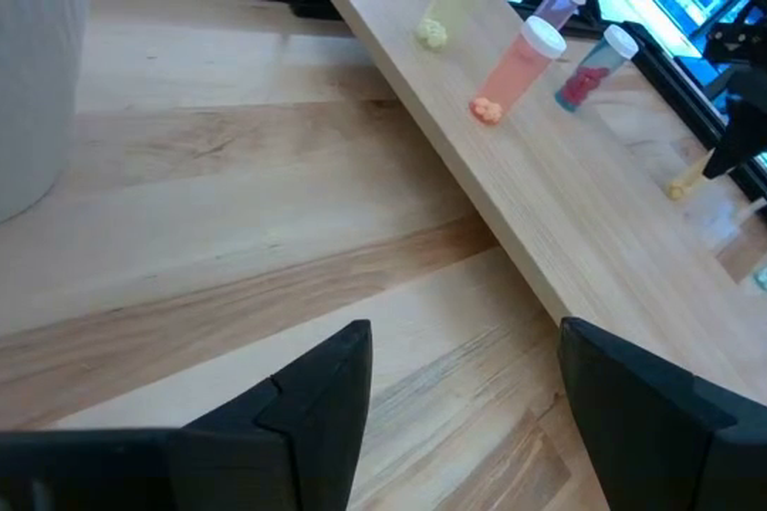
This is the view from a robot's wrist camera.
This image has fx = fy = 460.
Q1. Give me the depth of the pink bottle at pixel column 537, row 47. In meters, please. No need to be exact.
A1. 0.25

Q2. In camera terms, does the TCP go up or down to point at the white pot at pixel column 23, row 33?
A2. up

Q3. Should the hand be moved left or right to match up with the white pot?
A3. left

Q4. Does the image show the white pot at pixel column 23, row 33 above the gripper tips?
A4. yes

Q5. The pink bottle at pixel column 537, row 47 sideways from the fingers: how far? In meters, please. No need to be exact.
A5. 0.05 right

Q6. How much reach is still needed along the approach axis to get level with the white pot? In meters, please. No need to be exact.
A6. 0.05

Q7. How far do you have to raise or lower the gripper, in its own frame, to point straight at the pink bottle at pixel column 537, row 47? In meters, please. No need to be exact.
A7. 0.08 up

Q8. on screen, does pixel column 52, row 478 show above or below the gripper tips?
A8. below

